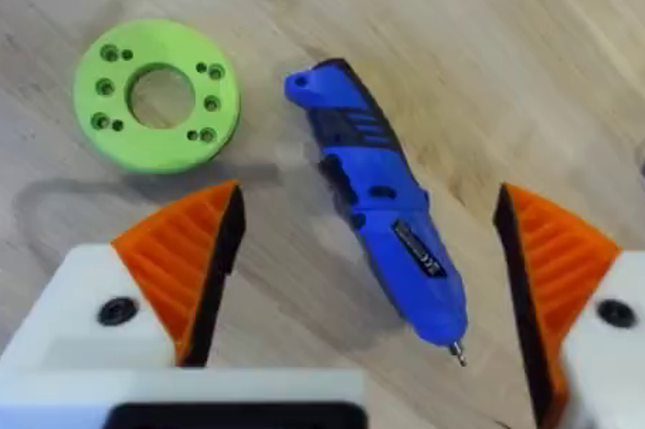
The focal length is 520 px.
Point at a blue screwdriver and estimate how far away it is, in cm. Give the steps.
Pixel: (383, 228)
Endpoints: (354, 232), (427, 192)
Size in the image = sqrt((427 - 354)^2 + (232 - 192)^2) = 83 px
True size ≈ 5.2 cm
Depth = focal length * true size / size in the image = 520 * 5.2 / 83 = 32.6 cm
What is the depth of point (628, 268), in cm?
15.8
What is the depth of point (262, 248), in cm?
33.5
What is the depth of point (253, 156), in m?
0.333
